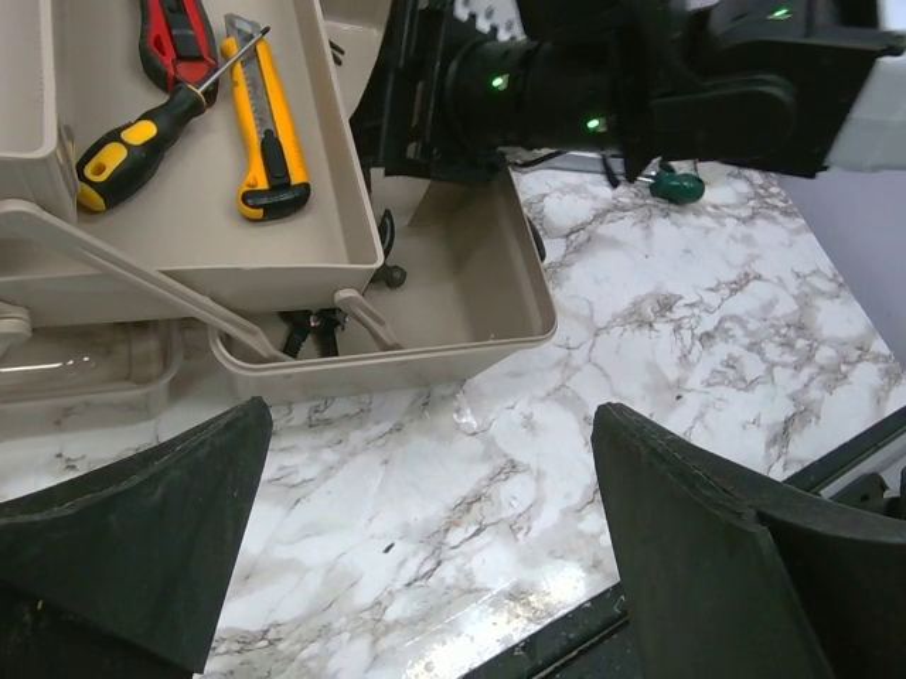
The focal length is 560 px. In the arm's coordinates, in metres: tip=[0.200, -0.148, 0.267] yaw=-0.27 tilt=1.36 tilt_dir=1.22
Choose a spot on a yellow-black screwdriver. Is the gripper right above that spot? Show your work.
Yellow-black screwdriver: at (121, 161)
Spot straight below the gripper: (305, 540)
Gap right in the image ≈ -0.125 m
Gap up in the image ≈ 0.145 m
Image right, in the arm's axes = (cos(yaw), sin(yaw)) = (cos(-0.27), sin(-0.27)) = (0.964, -0.267)
Image up, in the arm's axes = (-sin(yaw), cos(yaw)) = (0.267, 0.964)
Move = gap right × image right + gap up × image up = -0.125 × (0.964, -0.267) + 0.145 × (0.267, 0.964) = (-0.082, 0.173) m
Goal = tip + move = (0.200, -0.148) + (-0.082, 0.173) = (0.118, 0.025) m
Distance to move = √((-0.082)² + 0.173²) = 0.191 m
Lined up (within 0.02 m)? 0.191 ≥ 0.02, so no
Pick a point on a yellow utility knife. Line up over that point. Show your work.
Yellow utility knife: at (275, 190)
Spot straight below the gripper: (305, 540)
Gap right in the image ≈ -0.054 m
Gap up in the image ≈ 0.155 m
Image right, in the arm's axes = (cos(yaw), sin(yaw)) = (cos(-0.27), sin(-0.27)) = (0.964, -0.267)
Image up, in the arm's axes = (-sin(yaw), cos(yaw)) = (0.267, 0.964)
Move = gap right × image right + gap up × image up = -0.054 × (0.964, -0.267) + 0.155 × (0.267, 0.964) = (-0.011, 0.164) m
Goal = tip + move = (0.200, -0.148) + (-0.011, 0.164) = (0.189, 0.016) m
Distance to move = √((-0.011)² + 0.164²) = 0.164 m
Lined up before moving (within 0.02 m)? 0.164 ≥ 0.02, so no
